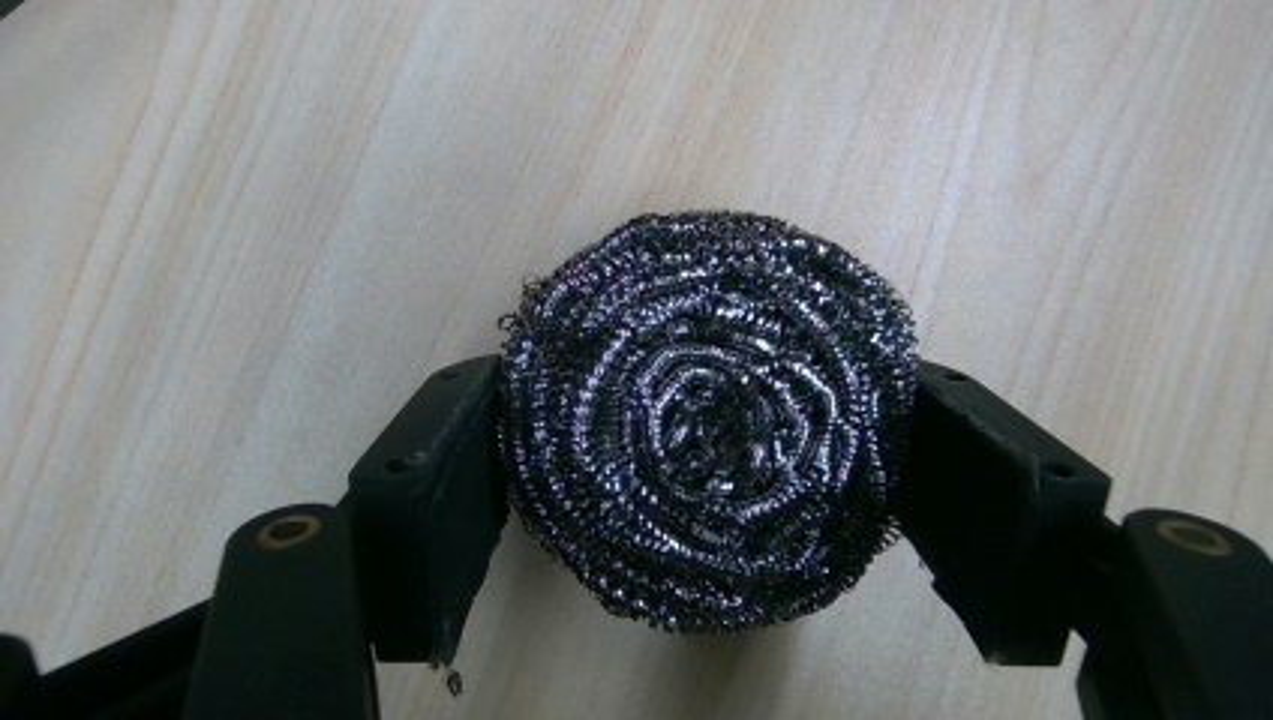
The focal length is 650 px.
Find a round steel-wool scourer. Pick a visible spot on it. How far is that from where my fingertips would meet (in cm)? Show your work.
Where the fingertips would meet: at (692, 403), depth ≈ 11.4 cm
Round steel-wool scourer: at (713, 364), depth ≈ 8.1 cm
Ahead = object depth − fingertip depth = 8.1 − 11.4 = -3.3 cm
Right of the fingertips ≈ 0.0 cm
Down from the fingertips ≈ -0.7 cm
Distance = √(ahead² + right² + down²) = √((-3.3)² + 0.0² + (-0.7)²) = 3.4 cm
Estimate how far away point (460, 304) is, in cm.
11.7
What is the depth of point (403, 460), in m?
0.069
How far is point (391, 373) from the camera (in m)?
0.116
